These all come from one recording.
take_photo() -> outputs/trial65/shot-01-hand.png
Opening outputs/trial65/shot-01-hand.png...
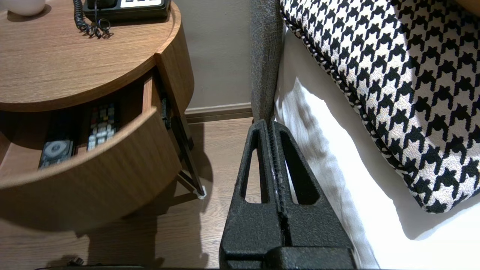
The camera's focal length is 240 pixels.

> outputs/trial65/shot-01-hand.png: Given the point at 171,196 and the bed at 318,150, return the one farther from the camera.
the point at 171,196
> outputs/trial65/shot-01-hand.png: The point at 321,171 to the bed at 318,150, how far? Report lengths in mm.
29 mm
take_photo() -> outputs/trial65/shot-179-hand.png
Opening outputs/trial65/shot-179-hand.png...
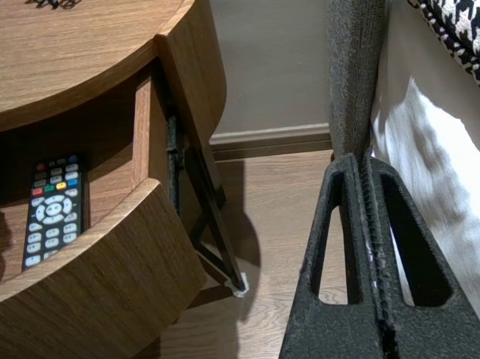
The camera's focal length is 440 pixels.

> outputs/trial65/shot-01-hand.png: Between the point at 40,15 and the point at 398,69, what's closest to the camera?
the point at 398,69
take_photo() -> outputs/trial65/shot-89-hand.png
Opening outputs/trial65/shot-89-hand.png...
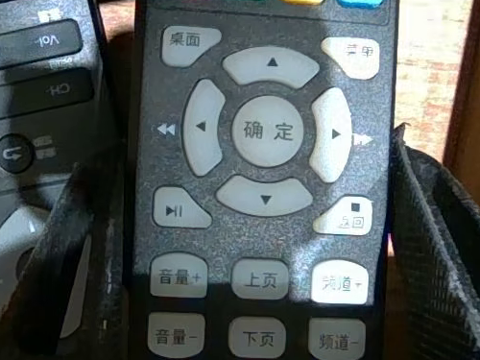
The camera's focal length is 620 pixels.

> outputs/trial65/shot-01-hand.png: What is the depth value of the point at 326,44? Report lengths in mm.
294 mm
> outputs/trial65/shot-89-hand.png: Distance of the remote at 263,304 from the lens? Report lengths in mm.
91 mm
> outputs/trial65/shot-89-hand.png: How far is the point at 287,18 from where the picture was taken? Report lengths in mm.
90 mm
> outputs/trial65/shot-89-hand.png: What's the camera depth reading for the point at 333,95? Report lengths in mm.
91 mm
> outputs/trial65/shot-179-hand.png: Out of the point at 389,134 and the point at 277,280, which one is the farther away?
the point at 277,280
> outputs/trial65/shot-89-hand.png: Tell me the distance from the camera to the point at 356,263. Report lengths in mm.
92 mm
